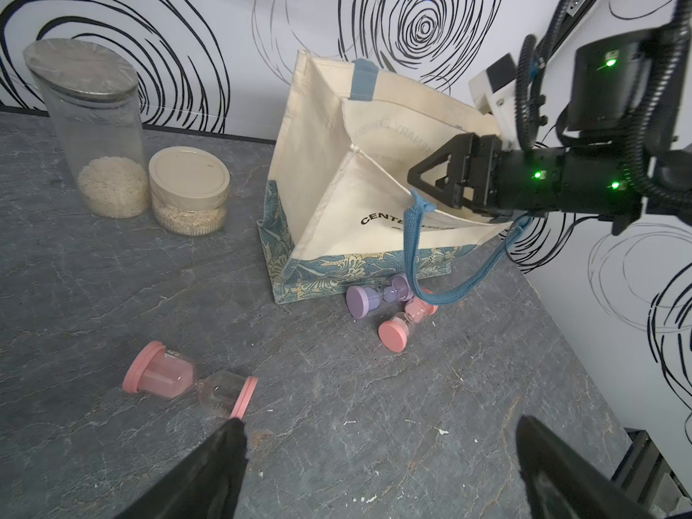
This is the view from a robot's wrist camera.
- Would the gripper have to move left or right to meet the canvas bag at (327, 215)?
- In this image, the canvas bag at (327, 215) sits on the gripper's left.
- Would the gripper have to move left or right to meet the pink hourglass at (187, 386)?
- In this image, the pink hourglass at (187, 386) sits on the gripper's left.
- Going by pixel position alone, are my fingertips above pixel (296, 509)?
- Yes.
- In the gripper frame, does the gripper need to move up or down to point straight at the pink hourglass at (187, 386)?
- To aim directly at the pink hourglass at (187, 386), the end effector must shift, in its own frame, down.
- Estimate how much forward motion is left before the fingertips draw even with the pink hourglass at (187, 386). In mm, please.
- Measured along the approach axis, the fingertips are short of the pink hourglass at (187, 386) by 133 mm.
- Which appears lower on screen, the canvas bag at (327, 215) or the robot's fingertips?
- In the camera image, the robot's fingertips appear lower than the canvas bag at (327, 215).
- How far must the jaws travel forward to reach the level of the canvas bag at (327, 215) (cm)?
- The approach depth from the fingertips to the canvas bag at (327, 215) is about 20.7 cm.
